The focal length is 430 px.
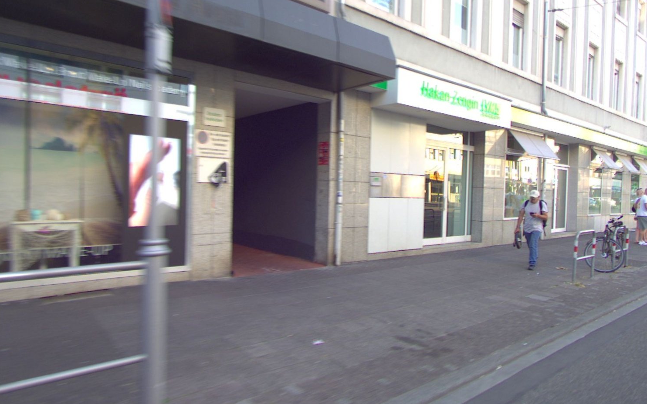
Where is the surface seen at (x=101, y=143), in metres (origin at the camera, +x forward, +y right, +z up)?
(6.02, -3.11, 0.79)

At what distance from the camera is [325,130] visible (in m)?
8.11

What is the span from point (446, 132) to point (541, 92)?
362 centimetres

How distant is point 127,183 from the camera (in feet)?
18.7

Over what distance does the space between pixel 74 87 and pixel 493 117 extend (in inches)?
345

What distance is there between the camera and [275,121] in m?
9.36

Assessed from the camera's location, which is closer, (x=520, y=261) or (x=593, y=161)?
(x=520, y=261)

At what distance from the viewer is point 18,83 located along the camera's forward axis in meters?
4.88

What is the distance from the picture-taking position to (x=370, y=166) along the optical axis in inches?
343

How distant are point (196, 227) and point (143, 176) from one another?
1015 millimetres

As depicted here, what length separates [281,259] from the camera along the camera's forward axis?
8.40 m

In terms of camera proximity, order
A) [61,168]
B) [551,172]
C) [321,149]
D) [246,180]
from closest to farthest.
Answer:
[61,168], [321,149], [246,180], [551,172]

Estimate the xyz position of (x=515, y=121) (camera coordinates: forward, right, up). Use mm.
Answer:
(12033, 5330, 2152)

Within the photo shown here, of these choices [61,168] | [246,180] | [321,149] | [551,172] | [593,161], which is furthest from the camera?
[593,161]

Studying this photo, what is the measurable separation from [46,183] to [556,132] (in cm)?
1396

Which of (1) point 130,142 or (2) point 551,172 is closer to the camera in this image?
(1) point 130,142

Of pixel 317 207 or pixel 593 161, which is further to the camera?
pixel 593 161

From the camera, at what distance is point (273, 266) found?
7716 mm

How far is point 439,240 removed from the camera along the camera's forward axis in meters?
10.8

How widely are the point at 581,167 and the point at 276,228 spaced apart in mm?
12181

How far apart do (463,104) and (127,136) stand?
22.7 ft

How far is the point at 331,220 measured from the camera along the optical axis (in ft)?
26.5

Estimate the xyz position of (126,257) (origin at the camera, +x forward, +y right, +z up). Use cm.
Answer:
(572, -262, -70)
